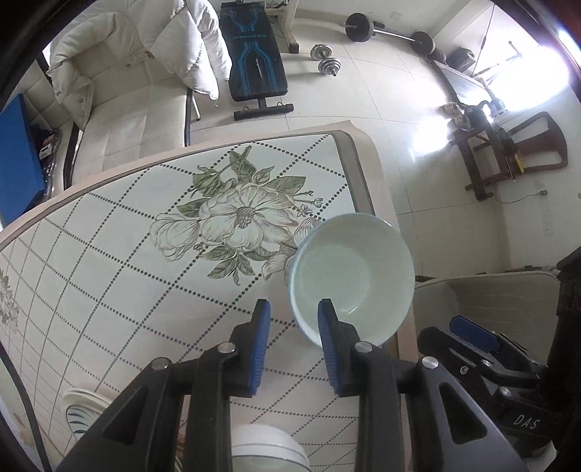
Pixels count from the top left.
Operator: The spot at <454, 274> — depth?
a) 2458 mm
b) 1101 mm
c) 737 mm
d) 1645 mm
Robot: b) 1101 mm
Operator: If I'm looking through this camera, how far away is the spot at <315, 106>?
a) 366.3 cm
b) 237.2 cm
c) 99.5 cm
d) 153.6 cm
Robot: c) 99.5 cm
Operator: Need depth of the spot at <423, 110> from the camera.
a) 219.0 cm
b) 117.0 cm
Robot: b) 117.0 cm
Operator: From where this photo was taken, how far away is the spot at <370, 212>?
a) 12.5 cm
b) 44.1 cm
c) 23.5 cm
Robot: c) 23.5 cm
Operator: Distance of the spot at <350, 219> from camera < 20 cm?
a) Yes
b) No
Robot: a) Yes
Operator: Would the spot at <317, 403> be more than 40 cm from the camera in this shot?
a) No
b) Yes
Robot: a) No
